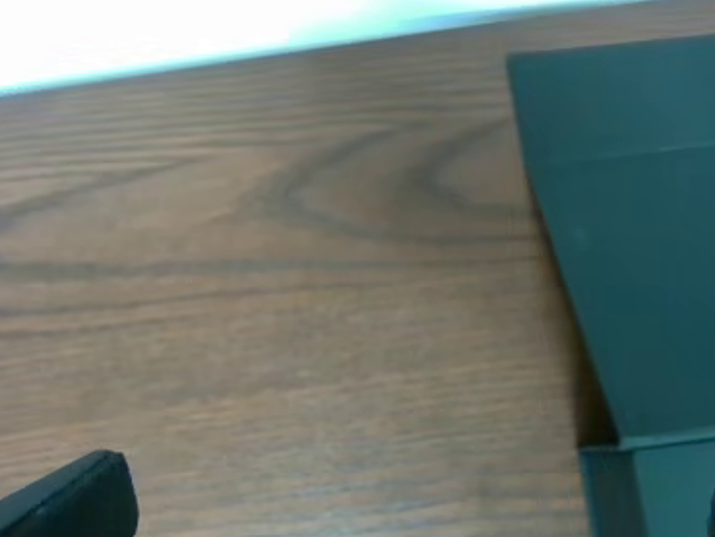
<question>What is the direct line distance between the spot at pixel 97,431 and the spot at pixel 667,295? In centimetres, please.</question>
<answer>Straight line: 30.9 cm.</answer>
<question>Estimate, in the real 3D scene, the distance from the spot at pixel 549,510 to the spot at pixel 378,363. In centimetres, please.</question>
<answer>It comes to 11.9 cm.</answer>
<question>How far back from the lens is the spot at pixel 231,479? In centimetres, please.</question>
<answer>It's 34.3 cm away.</answer>
